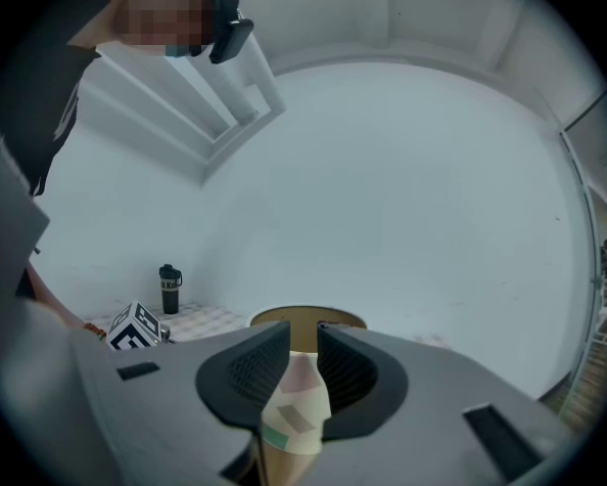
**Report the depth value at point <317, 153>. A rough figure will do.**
It's 64 cm away.

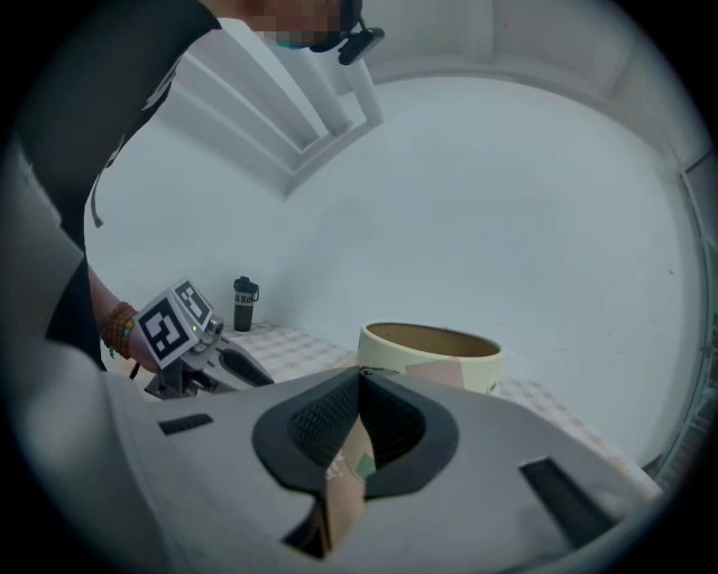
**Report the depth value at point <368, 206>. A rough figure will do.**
It's 66 cm away.

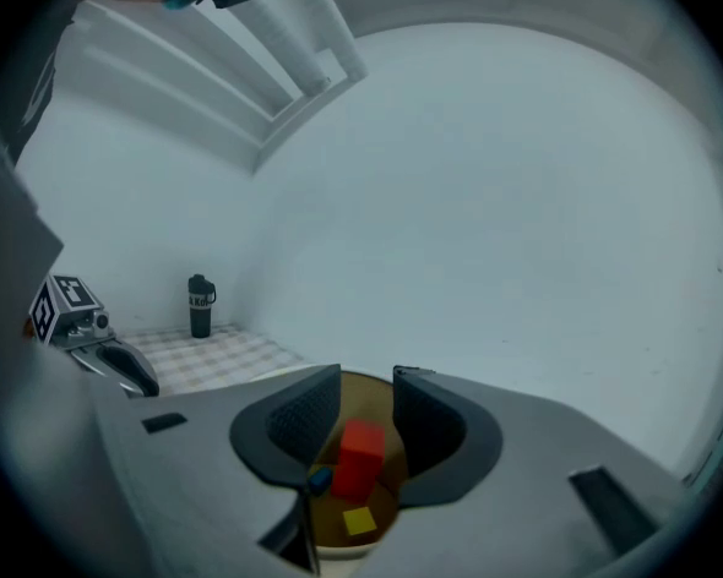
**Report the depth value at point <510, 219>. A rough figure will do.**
It's 35 cm away.

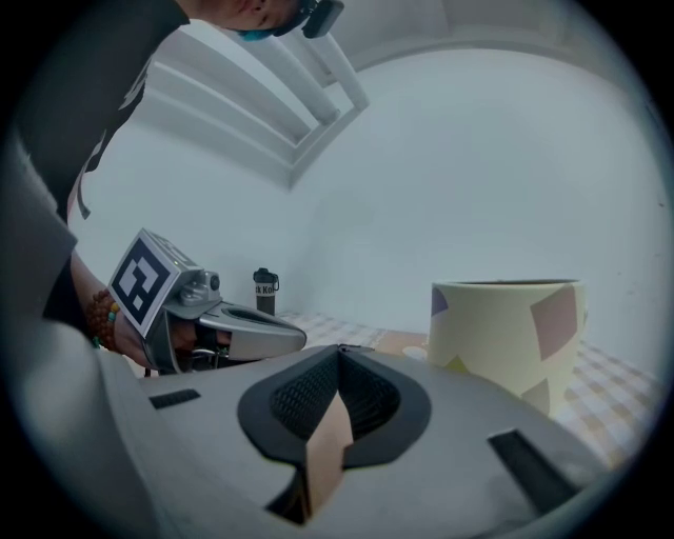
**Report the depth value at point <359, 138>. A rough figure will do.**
It's 66 cm away.

